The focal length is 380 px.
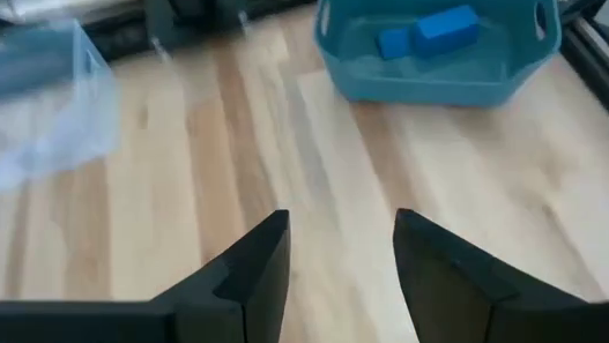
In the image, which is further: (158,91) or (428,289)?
(158,91)

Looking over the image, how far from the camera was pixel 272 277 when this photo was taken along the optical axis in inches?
3.11

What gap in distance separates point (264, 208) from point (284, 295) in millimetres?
263

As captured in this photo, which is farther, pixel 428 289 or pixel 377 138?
pixel 377 138

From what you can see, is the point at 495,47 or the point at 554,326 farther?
the point at 495,47

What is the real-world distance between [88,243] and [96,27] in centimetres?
28.1

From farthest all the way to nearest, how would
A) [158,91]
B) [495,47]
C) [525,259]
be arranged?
[158,91] → [495,47] → [525,259]

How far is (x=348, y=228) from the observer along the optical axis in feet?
1.102

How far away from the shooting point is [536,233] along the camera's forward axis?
0.310 meters

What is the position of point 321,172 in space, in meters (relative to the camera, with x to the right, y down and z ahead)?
(0.017, 0.001, 0.364)

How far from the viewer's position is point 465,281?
0.066 metres

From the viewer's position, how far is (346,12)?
0.416 m

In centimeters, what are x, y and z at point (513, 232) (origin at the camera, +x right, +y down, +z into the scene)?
(17.5, 5.1, 31.3)

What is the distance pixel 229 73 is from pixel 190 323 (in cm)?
42.7

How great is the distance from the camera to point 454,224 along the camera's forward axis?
0.324 meters

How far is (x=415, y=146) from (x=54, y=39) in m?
0.411

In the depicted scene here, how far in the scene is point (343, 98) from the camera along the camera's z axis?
0.399m

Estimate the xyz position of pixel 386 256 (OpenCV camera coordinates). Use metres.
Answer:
(0.070, 0.072, 0.320)

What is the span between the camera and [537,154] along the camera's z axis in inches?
13.40

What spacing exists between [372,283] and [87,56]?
1.234 feet

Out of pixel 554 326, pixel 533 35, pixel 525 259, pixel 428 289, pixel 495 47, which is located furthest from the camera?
pixel 495 47

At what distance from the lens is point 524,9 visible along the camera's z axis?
0.359m

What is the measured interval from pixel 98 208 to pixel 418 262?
14.96 inches
